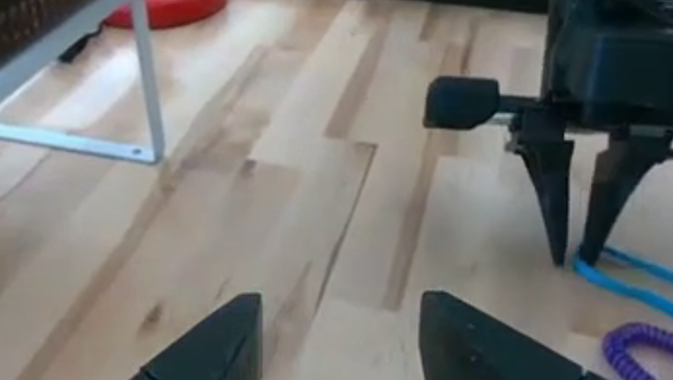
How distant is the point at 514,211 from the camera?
0.421 m

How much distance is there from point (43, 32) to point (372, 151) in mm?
248

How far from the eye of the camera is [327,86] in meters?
0.546

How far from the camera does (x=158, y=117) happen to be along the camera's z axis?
0.436 m

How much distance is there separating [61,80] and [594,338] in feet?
1.520

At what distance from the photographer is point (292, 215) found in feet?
1.343

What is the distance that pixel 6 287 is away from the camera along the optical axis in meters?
0.349

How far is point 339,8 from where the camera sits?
676 millimetres

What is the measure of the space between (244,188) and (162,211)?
0.058 meters

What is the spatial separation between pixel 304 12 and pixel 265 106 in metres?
0.191

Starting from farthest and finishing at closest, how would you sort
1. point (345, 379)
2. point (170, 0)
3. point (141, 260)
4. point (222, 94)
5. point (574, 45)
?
point (170, 0), point (222, 94), point (141, 260), point (574, 45), point (345, 379)

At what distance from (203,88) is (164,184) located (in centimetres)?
13.6

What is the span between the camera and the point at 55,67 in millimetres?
561

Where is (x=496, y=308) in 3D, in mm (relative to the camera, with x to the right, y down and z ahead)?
(87, 66, 353)

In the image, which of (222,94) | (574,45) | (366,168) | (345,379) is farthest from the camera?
(222,94)

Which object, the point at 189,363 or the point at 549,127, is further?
the point at 549,127

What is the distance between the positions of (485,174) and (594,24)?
0.455ft

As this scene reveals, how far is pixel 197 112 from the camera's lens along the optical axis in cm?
50.6

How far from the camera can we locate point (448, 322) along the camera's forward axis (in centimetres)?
9.4

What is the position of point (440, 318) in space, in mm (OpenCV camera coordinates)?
(16, 20, 98)

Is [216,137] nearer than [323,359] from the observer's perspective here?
No

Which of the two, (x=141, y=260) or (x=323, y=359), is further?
(x=141, y=260)

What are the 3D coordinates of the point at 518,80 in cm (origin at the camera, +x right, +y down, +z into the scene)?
(15.6, -9.4, 56.0)
